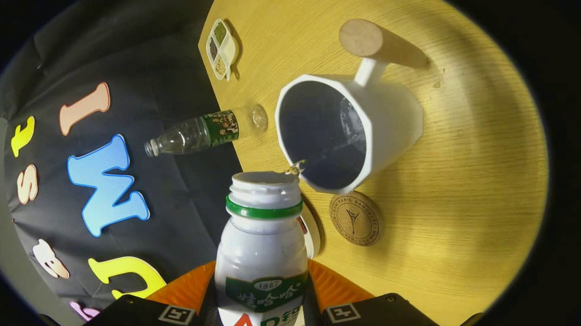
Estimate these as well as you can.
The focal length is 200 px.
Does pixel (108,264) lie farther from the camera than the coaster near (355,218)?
Yes

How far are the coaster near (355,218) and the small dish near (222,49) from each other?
484 millimeters

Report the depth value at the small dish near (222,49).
377 millimeters

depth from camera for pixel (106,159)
479 millimeters

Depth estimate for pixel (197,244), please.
553 millimeters

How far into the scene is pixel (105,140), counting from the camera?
484 millimeters

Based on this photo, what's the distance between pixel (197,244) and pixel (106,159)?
493 millimeters

